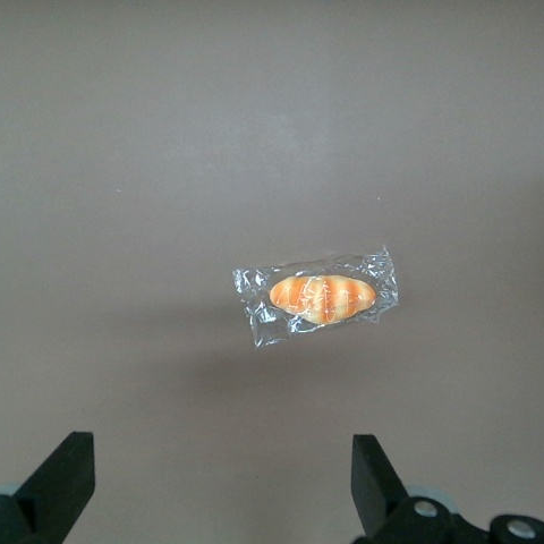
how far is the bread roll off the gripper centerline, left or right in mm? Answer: 97 mm to the right
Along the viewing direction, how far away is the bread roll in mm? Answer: Approximately 538 mm
